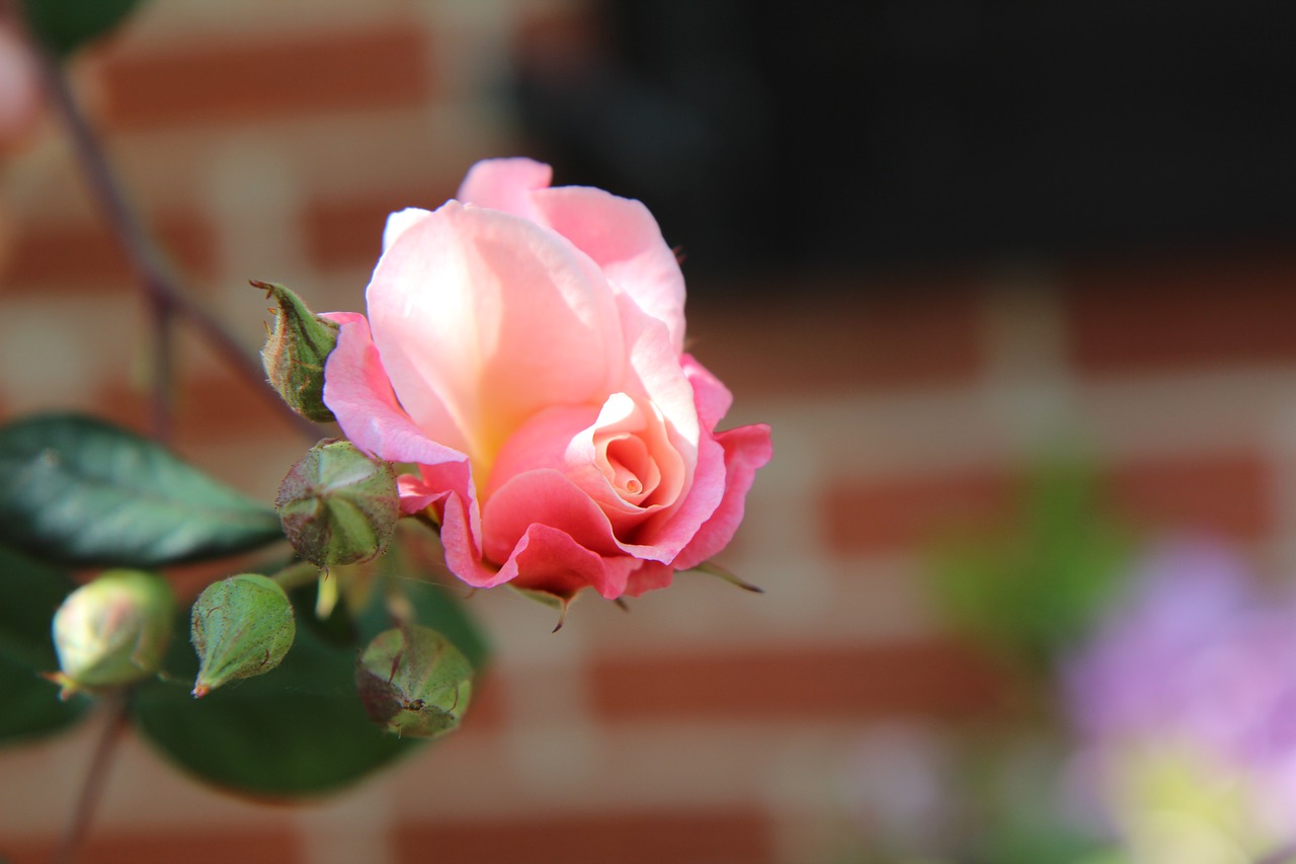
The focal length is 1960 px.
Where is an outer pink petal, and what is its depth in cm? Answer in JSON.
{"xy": [405, 445], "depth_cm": 29.8}
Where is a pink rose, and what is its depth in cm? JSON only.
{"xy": [542, 389], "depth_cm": 32.0}
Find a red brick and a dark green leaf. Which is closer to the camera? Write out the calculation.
Red brick: at (804, 684), depth: about 89.5 cm
Dark green leaf: at (269, 725), depth: about 39.5 cm
Depths: 39.5 < 89.5
Answer: dark green leaf
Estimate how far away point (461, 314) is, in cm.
31.2
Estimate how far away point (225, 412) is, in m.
0.893
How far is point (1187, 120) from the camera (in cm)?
80.7
